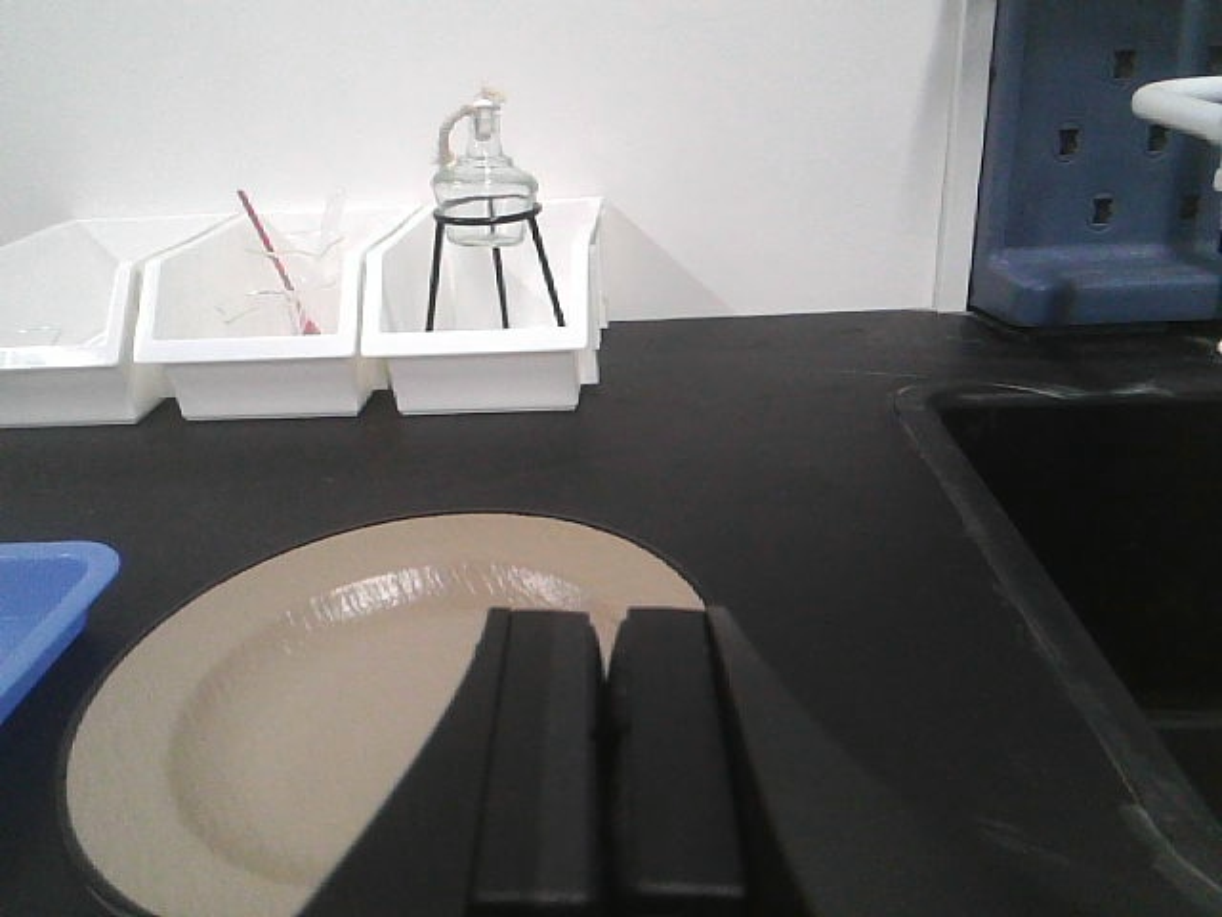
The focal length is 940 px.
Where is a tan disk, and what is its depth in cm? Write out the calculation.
Location: (287, 726)
Edges: (96, 870), (558, 519)
Size in pixels = sqrt((558 - 96)**2 + (870 - 519)**2) = 580 px
Actual size ~ 21.2 cm
Depth = focal length * actual size / size in pixels = 940 * 21.2 / 580 = 34.4 cm
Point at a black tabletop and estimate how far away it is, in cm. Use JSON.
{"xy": [802, 440], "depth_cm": 61.1}
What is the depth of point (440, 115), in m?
0.80
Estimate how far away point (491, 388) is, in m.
0.67
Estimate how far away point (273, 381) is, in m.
0.67
